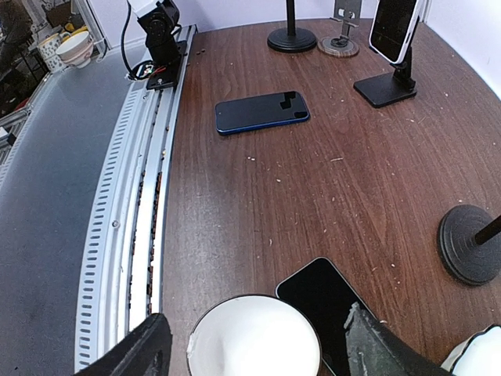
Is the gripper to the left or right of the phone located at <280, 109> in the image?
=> left
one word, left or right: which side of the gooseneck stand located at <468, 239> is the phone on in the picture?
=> left
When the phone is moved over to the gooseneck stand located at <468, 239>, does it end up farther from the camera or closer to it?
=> closer
